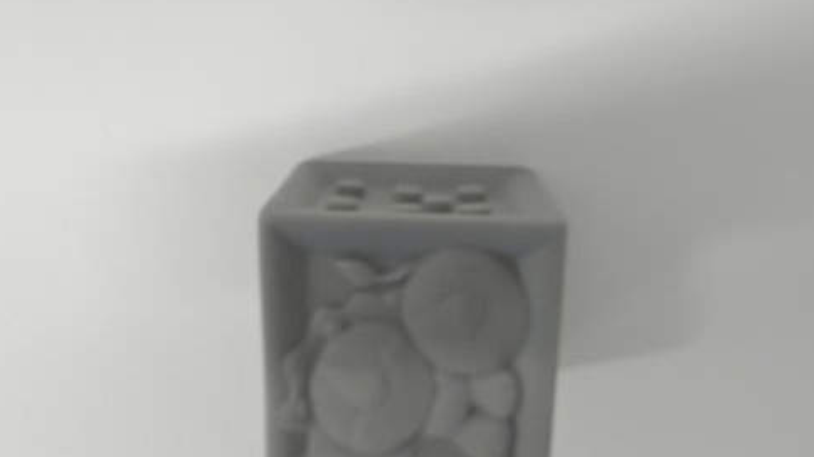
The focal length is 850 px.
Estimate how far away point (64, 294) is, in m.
0.207
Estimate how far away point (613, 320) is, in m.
0.209
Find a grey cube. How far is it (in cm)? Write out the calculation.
Pixel: (414, 273)
Edges: (264, 322), (558, 327)
Span in pixels = sqrt((558 - 264)^2 + (327 - 322)^2) = 294 px
Actual span: about 5.3 cm
Distance from the camera = focal length * actual span / span in pixels = 850 * 5.3 / 294 = 15.3 cm
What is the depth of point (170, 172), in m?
0.198
